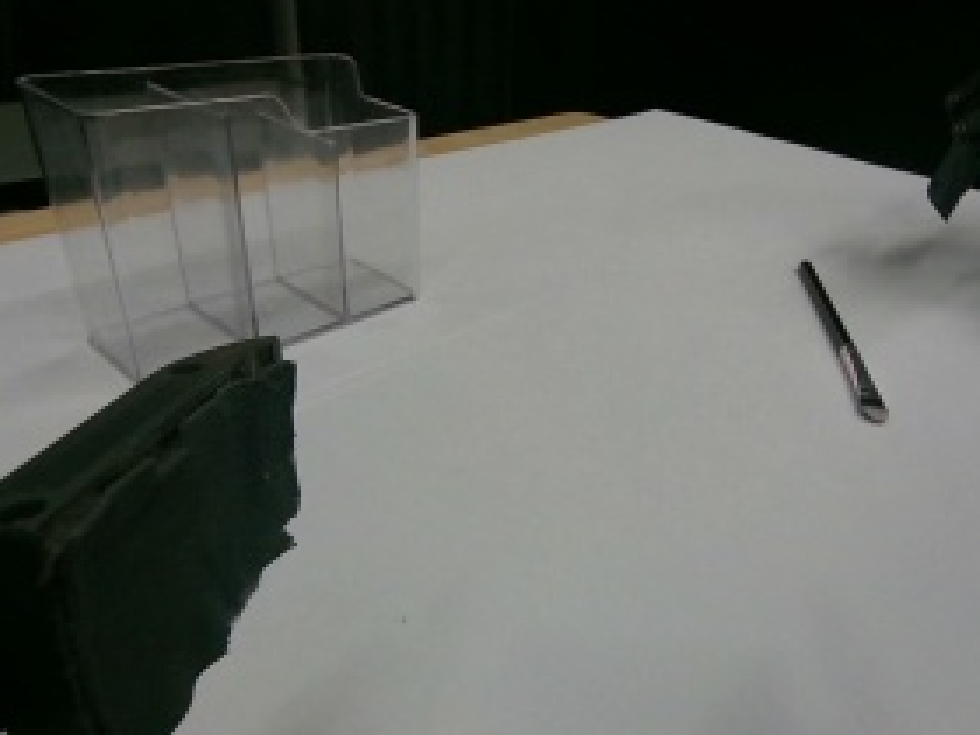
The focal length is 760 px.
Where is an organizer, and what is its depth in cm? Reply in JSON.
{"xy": [232, 169], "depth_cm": 25.7}
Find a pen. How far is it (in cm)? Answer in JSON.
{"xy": [869, 404], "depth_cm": 30.8}
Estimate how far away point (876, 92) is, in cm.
117.9
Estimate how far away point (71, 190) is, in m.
0.258
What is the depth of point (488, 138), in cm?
69.2
